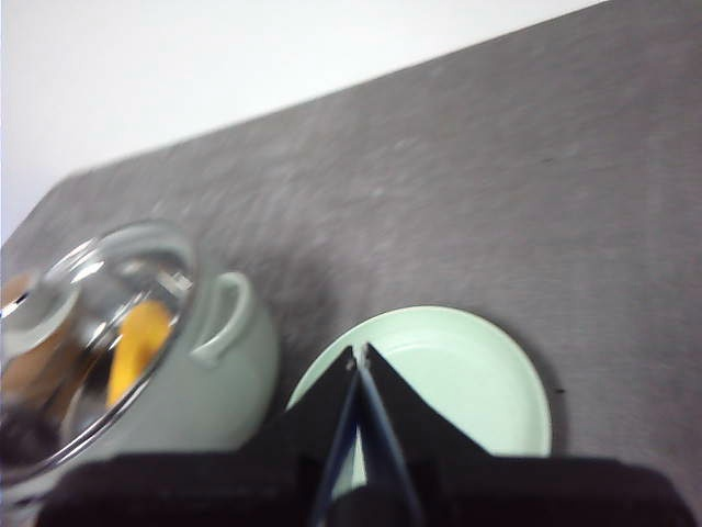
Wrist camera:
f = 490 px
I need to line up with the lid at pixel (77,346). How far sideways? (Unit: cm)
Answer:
Left: 26.7 centimeters
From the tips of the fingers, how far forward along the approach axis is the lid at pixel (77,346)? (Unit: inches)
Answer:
11.7 inches
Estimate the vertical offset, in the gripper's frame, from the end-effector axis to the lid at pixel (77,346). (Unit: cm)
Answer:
Down: 17.3 centimeters
